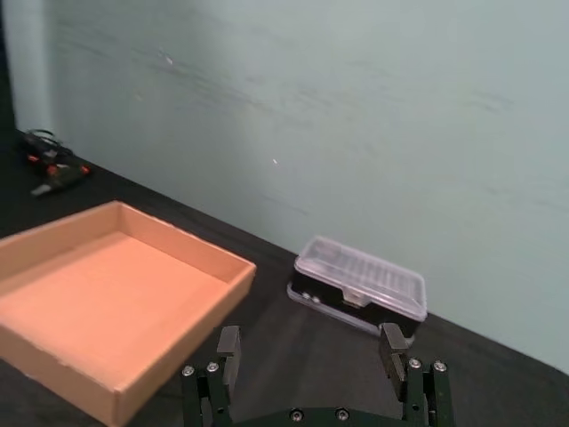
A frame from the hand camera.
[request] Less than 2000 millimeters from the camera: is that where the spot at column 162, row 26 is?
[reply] Yes
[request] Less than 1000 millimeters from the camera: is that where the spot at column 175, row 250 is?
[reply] Yes
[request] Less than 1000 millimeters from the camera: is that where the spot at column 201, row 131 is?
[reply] Yes
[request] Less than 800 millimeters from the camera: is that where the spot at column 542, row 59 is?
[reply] Yes
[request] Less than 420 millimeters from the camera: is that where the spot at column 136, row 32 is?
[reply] No
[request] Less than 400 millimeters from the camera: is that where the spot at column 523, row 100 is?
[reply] No
